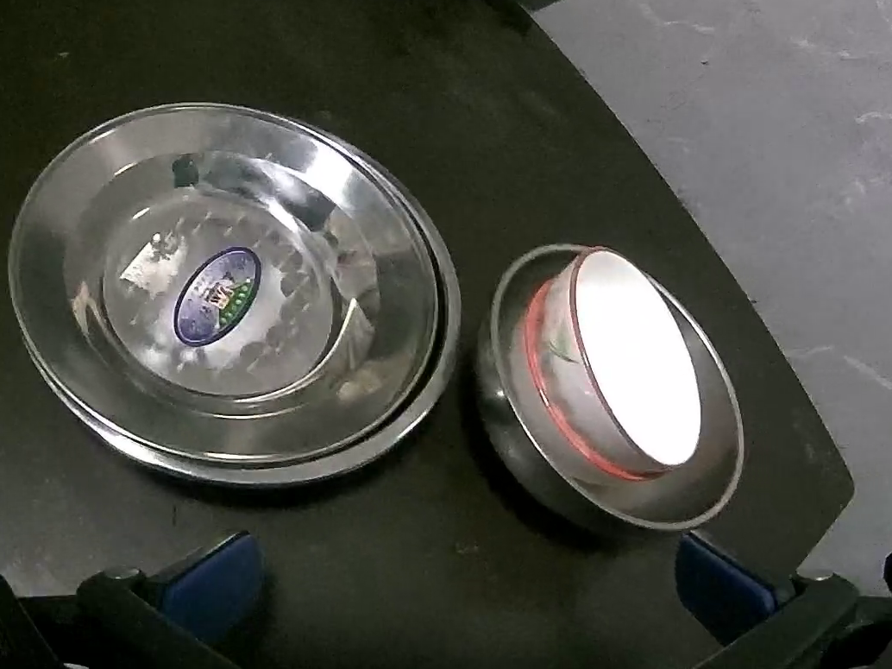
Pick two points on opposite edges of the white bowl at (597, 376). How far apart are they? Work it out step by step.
Real size ≈ 8.0 cm
Edge pixels: (566, 267), (660, 473)
Size in the image = √((660 − 566)² + (473 − 267)²) = 226 px
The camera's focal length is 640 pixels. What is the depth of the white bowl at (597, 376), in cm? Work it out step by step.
Depth = focal length × real size / size in the image = 640 × 8.0 / 226 = 22.7 cm
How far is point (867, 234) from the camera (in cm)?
36.1
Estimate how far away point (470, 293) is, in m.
0.30
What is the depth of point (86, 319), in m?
0.18
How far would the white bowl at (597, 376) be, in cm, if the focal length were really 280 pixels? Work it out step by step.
Depth = focal length × real size / size in the image = 280 × 8.0 / 226 = 9.9 cm
